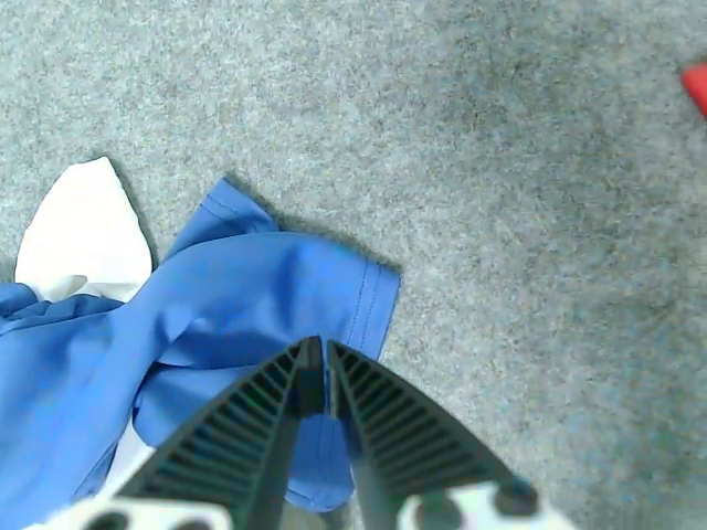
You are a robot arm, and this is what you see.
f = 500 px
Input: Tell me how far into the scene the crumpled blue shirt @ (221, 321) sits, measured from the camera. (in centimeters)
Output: around 23.2 cm
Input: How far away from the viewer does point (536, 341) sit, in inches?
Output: around 9.8 in
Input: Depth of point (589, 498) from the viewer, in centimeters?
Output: around 25.3 cm
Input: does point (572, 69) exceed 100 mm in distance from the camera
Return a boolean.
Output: true
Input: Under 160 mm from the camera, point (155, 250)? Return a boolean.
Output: false
